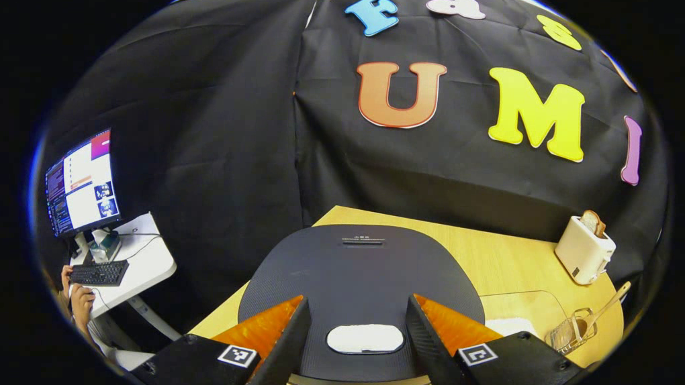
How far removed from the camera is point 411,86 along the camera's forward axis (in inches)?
23.80

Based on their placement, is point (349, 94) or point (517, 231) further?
point (349, 94)

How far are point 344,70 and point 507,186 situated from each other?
29.02 inches

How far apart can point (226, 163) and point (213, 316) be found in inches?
25.17

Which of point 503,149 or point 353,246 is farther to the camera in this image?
point 503,149

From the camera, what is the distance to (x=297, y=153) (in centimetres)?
88.7

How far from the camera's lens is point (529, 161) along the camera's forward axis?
0.45 m

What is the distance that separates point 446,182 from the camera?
0.61 meters

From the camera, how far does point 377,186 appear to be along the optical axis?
73.2cm

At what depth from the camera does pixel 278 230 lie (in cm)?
93.2

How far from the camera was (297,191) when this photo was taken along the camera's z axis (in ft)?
3.08

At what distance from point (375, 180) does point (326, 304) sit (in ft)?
1.99

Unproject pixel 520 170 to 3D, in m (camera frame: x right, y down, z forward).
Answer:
(0.518, -0.091, 0.471)

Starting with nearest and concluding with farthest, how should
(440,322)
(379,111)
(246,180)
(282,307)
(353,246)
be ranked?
(440,322) < (282,307) < (353,246) < (379,111) < (246,180)

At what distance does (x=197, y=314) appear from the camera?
74.3 cm

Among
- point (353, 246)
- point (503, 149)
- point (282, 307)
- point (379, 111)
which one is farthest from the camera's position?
point (379, 111)

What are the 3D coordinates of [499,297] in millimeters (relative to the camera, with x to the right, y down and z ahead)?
(341, 253, 322)

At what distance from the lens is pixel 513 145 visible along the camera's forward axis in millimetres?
467

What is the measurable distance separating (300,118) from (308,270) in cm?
77.8

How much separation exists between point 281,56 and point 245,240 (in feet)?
3.01

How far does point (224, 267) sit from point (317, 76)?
101.6 cm

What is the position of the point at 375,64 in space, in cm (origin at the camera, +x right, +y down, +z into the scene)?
(10.7, -53.9, 65.0)

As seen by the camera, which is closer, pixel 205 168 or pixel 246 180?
pixel 205 168
